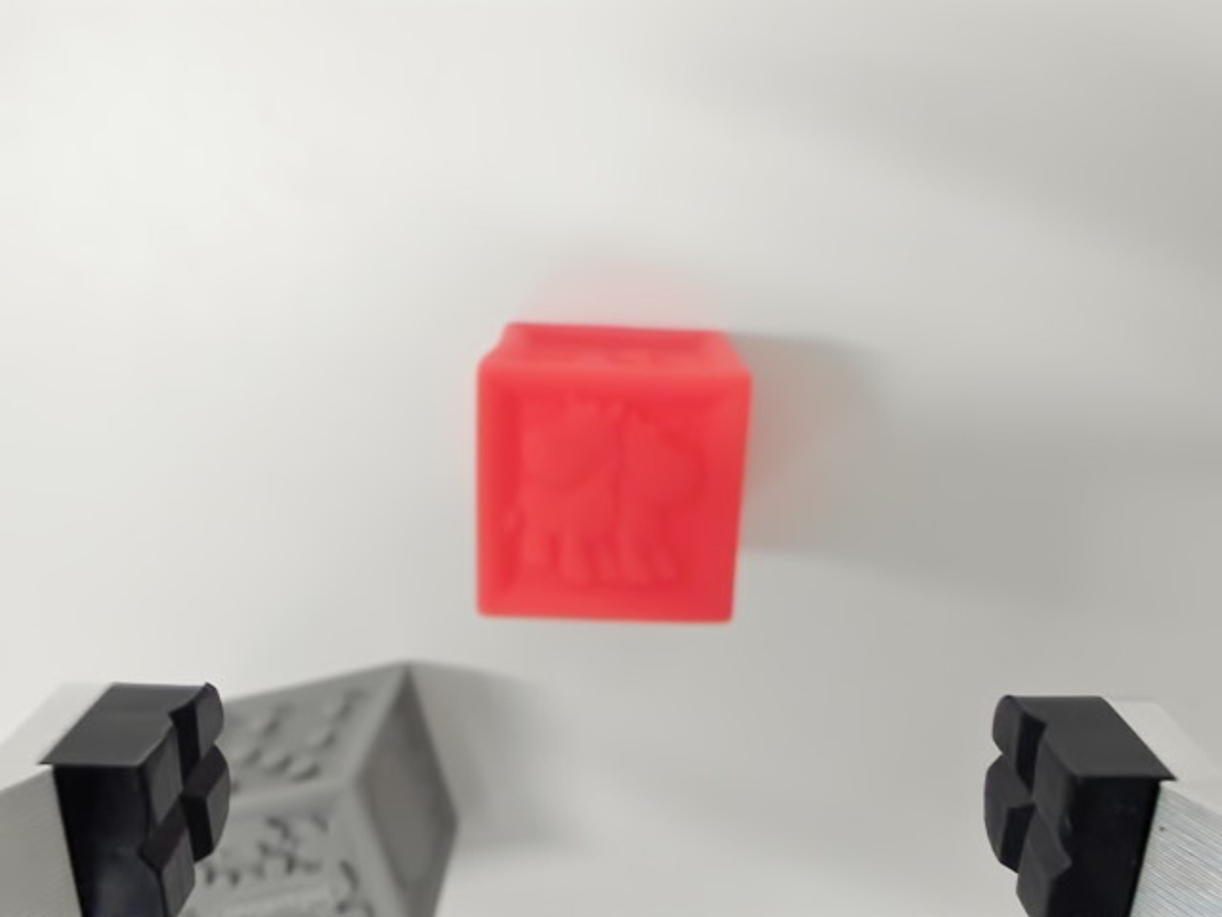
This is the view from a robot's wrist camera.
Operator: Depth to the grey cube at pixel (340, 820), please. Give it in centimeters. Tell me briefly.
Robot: Roughly 22 cm from the viewpoint.
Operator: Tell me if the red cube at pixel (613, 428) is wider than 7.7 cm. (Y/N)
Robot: N
